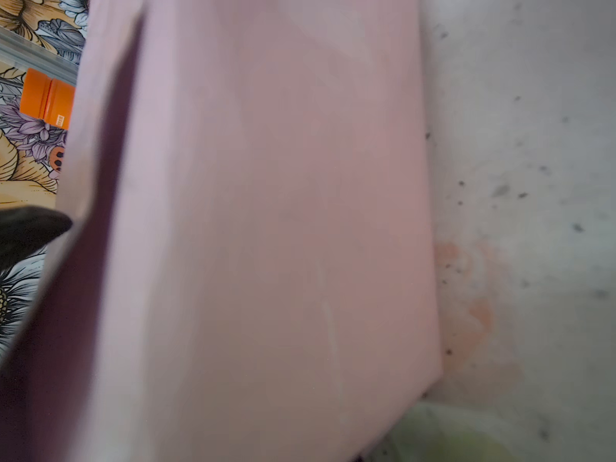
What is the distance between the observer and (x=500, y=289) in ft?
0.21

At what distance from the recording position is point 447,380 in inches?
2.76

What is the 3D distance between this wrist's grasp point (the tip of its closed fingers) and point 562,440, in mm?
67

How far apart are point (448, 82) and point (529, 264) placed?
5.9 centimetres

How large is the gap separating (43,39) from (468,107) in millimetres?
804

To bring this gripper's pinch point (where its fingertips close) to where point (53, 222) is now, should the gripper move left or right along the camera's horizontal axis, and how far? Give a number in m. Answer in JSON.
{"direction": "left", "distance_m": 0.075}

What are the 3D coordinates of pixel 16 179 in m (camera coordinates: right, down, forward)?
(-0.559, -0.092, 0.533)

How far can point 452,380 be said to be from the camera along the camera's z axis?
0.07 metres

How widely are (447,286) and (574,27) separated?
0.230 ft

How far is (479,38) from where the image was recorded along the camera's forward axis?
0.08m

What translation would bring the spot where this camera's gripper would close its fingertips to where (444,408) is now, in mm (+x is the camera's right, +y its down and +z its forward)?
(35, -8, -22)

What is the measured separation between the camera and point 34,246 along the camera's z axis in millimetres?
80

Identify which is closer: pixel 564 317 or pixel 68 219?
pixel 564 317

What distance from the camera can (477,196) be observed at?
0.239 feet

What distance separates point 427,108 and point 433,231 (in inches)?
1.58

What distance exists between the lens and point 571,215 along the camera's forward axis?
5.9 centimetres

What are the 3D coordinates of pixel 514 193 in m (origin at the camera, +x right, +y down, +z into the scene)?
(0.056, -0.009, 0.067)

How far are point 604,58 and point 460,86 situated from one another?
0.03m

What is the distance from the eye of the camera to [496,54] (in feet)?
0.25

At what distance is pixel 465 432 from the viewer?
65 millimetres

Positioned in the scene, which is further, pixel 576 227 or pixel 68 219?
pixel 68 219

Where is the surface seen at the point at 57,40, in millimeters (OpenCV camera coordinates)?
(-488, -350, 555)
